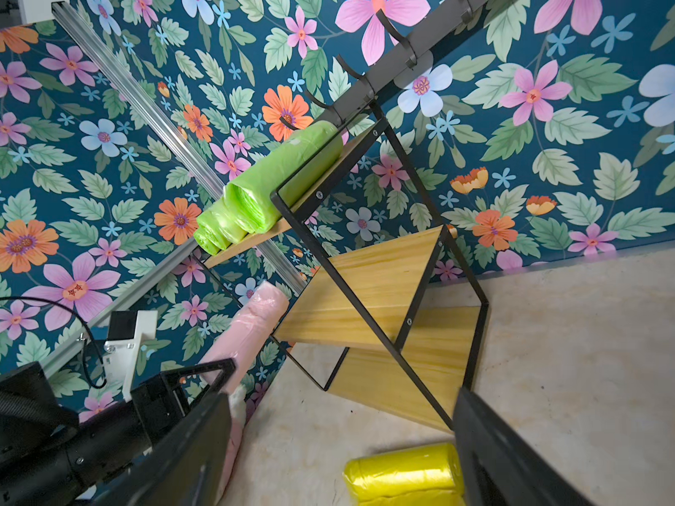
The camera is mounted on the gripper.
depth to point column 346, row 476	374 millimetres
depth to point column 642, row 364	314 millimetres
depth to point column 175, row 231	724 millimetres
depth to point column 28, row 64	583 millimetres
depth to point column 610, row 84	339 millimetres
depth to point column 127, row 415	272 millimetres
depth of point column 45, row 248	550 millimetres
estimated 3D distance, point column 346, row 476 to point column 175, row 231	642 millimetres
